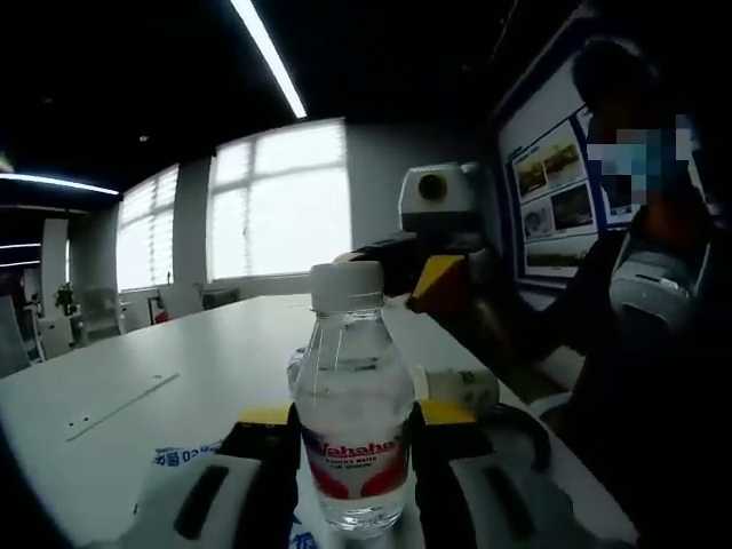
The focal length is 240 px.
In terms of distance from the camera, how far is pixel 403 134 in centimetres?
220.8

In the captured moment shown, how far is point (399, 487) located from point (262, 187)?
2.87 meters

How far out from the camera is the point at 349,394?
81 millimetres

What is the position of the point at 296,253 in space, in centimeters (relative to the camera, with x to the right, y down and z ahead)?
(-68.8, -38.7, 243.2)

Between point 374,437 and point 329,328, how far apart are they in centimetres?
4.5

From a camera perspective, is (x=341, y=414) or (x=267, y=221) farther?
(x=267, y=221)

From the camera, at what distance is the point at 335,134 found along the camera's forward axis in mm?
2289

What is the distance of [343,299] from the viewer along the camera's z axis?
0.09 metres

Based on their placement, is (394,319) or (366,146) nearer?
(394,319)

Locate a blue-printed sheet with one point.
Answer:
(183, 455)

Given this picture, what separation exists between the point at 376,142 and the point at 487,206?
137.9 cm

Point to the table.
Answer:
(160, 389)

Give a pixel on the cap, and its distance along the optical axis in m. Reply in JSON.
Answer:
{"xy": [347, 286], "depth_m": 0.084}

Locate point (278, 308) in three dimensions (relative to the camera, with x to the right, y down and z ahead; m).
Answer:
(-0.435, 0.090, 1.192)

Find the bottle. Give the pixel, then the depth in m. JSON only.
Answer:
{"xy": [353, 429], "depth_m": 0.079}

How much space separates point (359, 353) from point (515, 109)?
7.897 feet

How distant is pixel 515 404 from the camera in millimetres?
238

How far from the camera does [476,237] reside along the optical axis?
19.0 centimetres

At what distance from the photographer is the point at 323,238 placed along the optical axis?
240.0 centimetres

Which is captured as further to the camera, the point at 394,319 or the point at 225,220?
the point at 225,220

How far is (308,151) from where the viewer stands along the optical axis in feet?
7.65
